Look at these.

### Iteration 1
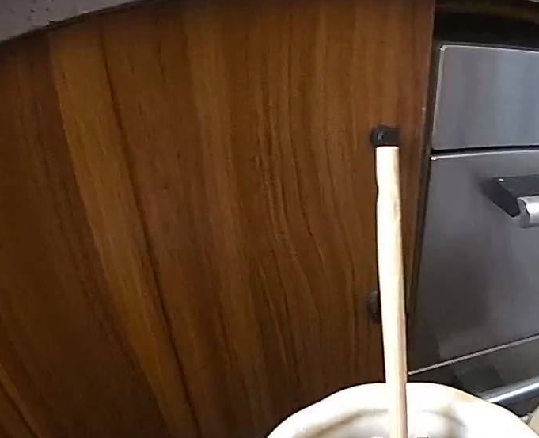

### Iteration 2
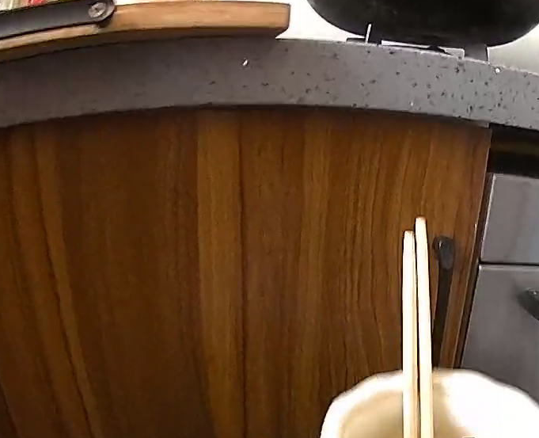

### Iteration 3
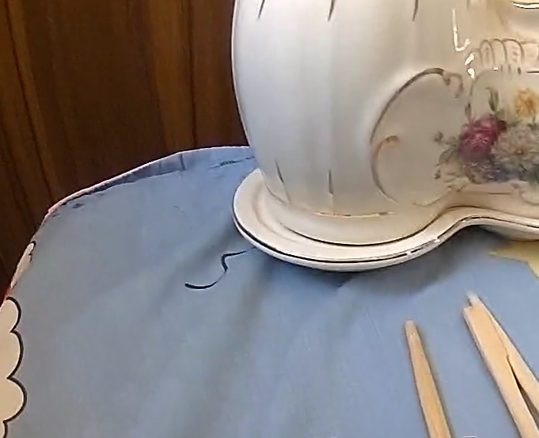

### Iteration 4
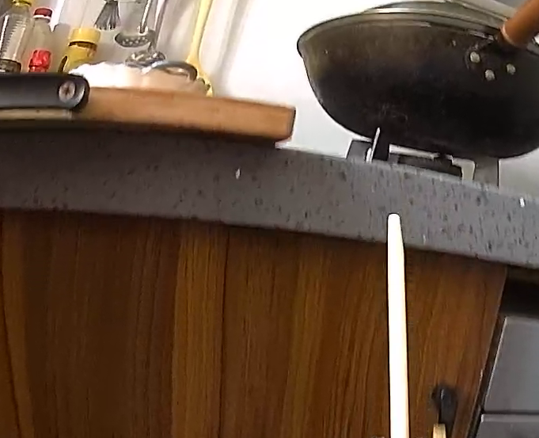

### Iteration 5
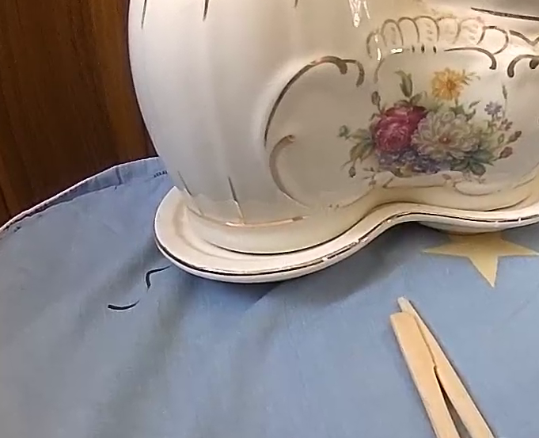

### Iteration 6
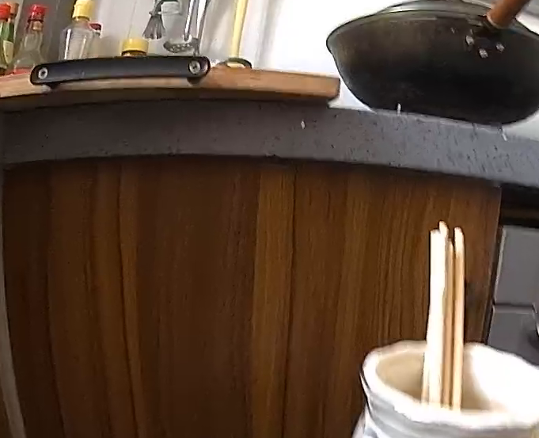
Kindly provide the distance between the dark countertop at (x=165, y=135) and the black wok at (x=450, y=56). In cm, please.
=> about 36.6 centimeters
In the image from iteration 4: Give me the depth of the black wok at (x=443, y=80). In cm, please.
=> about 45.0 centimeters
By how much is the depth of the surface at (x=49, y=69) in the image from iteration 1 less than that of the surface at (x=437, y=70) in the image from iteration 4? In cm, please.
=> 20.9 centimeters
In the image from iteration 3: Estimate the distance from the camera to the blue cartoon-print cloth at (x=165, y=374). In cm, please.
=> about 15.9 centimeters
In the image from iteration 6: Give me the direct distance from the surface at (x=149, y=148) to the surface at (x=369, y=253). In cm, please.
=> about 20.6 centimeters
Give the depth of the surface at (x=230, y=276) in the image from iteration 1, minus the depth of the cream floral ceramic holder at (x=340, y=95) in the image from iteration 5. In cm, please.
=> 18.4 centimeters
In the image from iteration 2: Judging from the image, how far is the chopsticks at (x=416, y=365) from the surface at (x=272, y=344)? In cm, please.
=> about 23.0 centimeters
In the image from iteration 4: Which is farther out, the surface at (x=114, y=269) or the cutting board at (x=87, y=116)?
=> the surface at (x=114, y=269)
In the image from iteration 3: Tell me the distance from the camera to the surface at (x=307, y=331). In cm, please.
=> about 17.2 centimeters
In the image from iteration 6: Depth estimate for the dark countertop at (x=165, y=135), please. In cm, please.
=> about 38.4 centimeters
